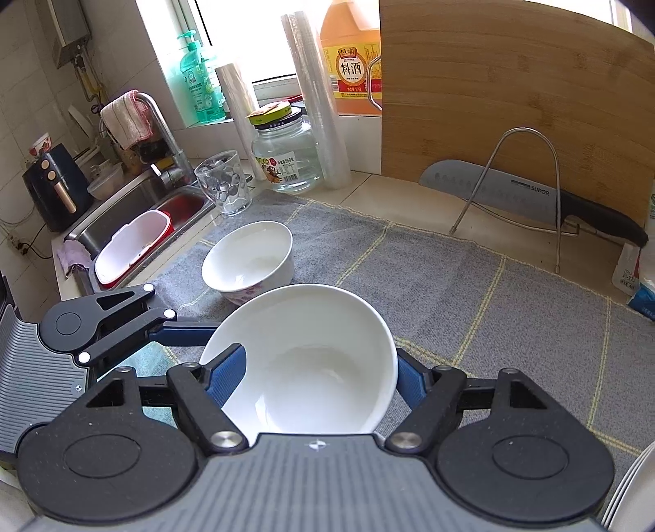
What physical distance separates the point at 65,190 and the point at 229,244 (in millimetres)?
912

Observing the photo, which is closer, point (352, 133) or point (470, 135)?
point (470, 135)

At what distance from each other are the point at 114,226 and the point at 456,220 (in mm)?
1014

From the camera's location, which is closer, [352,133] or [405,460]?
[405,460]

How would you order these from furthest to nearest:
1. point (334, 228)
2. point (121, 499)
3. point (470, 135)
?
point (334, 228)
point (470, 135)
point (121, 499)

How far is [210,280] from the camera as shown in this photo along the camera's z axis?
31.7 cm

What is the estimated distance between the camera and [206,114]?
2.342 feet

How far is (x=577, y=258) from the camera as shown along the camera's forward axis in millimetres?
272

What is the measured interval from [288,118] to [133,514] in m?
0.489

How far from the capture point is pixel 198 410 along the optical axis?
0.214ft

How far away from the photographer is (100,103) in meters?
0.990

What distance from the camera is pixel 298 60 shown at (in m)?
0.344

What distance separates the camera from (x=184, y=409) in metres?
0.066

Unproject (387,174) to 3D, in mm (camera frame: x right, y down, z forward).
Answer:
(93, -137, 373)

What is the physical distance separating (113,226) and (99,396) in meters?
1.046

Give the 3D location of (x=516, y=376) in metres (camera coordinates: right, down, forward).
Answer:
(0.061, 0.029, 0.075)

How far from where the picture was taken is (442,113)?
0.956ft

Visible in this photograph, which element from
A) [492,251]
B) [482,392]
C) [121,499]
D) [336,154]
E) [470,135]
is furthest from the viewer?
[336,154]

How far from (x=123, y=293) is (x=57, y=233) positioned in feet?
3.743

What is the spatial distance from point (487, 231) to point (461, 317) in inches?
5.55

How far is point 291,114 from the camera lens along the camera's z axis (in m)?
0.432

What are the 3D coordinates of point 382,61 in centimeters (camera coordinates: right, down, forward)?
(8.2, -26.8, 30.0)

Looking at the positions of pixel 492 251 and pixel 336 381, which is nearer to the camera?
pixel 336 381
